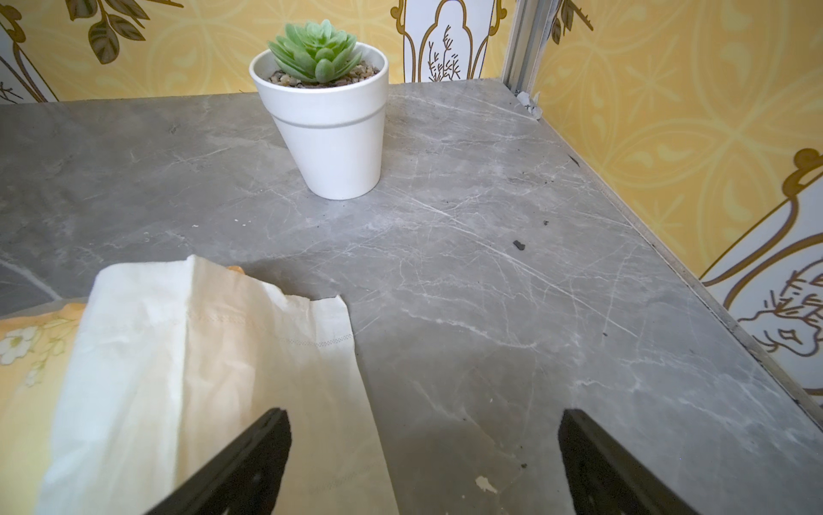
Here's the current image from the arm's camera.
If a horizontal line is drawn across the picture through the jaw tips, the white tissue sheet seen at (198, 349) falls above it.
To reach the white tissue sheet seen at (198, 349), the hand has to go left.
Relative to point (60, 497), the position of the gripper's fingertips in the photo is higher.
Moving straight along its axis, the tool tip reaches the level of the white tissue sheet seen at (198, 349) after 0.8 in.
